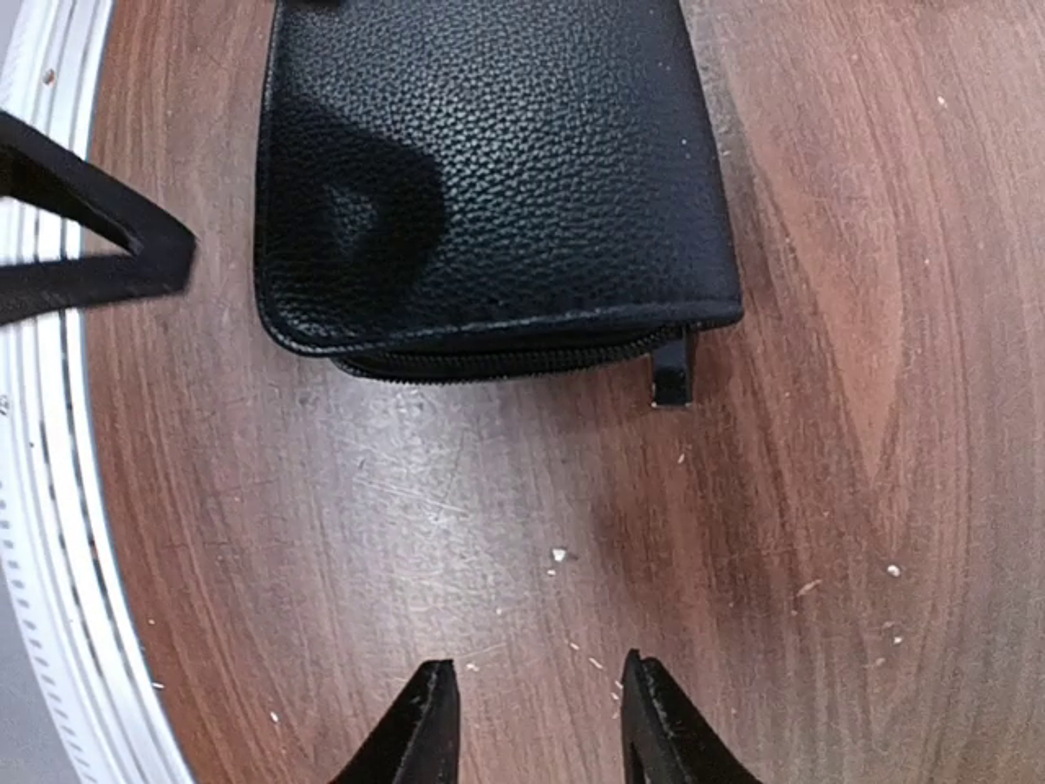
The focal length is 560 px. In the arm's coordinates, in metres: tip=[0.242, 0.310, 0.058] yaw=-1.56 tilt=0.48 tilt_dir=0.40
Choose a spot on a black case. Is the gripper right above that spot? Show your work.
Black case: at (492, 200)
Where the gripper would land: (573, 600)
Error right in the picture ≈ -0.009 m
Error up in the picture ≈ 0.091 m
Picture right, in the arm's axes = (cos(yaw), sin(yaw)) = (cos(-1.56), sin(-1.56)) = (0.011, -1.000)
Picture up, in the arm's axes = (-sin(yaw), cos(yaw)) = (1.000, 0.011)
Move = error right × picture right + error up × picture up = -0.009 × (0.011, -1.000) + 0.091 × (1.000, 0.011) = (0.091, 0.010) m
Target = tip + move = (0.242, 0.310) + (0.091, 0.010) = (0.333, 0.320) m
Distance to move = √(0.091² + 0.010²) = 0.092 m
Lined up (within 0.02 m)? 0.092 ≥ 0.02, so no
